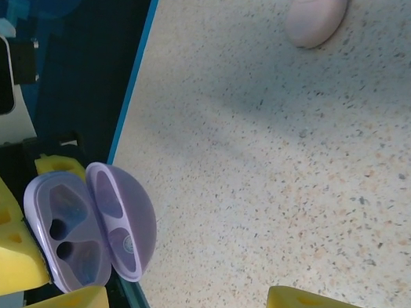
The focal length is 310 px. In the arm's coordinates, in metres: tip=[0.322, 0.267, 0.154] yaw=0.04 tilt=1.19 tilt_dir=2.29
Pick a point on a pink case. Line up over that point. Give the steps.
Pink case: at (315, 18)
Going straight down, the gripper lands at: (409, 297)
Gap right in the picture ≈ -0.006 m
Gap up in the picture ≈ 0.195 m
Picture right, in the arm's axes = (cos(yaw), sin(yaw)) = (cos(0.04), sin(0.04)) = (0.999, 0.040)
Picture up, in the arm's axes = (-sin(yaw), cos(yaw)) = (-0.040, 0.999)
Move = gap right · picture right + gap up · picture up = -0.006 · (0.999, 0.040) + 0.195 · (-0.040, 0.999) = (-0.014, 0.195) m
New position = tip + move = (0.322, 0.267) + (-0.014, 0.195) = (0.308, 0.462) m
Length of the move = √((-0.014)² + 0.195²) = 0.196 m
Lined up before moving (within 0.02 m)? 0.196 ≥ 0.02, so no
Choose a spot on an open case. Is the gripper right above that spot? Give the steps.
Open case: at (67, 231)
Going straight down, the gripper lands at: (409, 297)
Gap right in the picture ≈ -0.035 m
Gap up in the picture ≈ 0.024 m
Picture right, in the arm's axes = (cos(yaw), sin(yaw)) = (cos(0.04), sin(0.04)) = (0.999, 0.040)
Picture up, in the arm's axes = (-sin(yaw), cos(yaw)) = (-0.040, 0.999)
Move = gap right · picture right + gap up · picture up = -0.035 · (0.999, 0.040) + 0.024 · (-0.040, 0.999) = (-0.036, 0.023) m
New position = tip + move = (0.322, 0.267) + (-0.036, 0.023) = (0.286, 0.290) m
Length of the move = √((-0.036)² + 0.023²) = 0.043 m
Lined up (within 0.02 m)? 0.043 ≥ 0.02, so no
